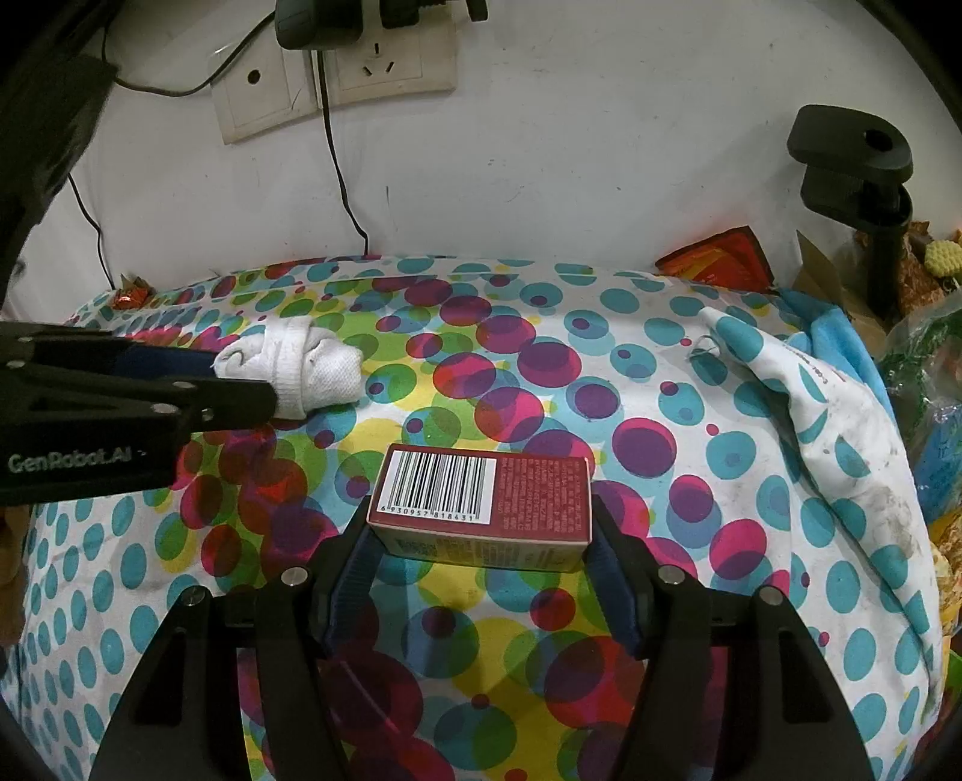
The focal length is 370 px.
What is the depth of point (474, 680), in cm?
8.9
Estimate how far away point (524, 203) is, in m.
0.195
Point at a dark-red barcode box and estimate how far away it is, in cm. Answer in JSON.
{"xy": [475, 508], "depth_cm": 9.4}
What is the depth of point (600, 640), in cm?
9.4
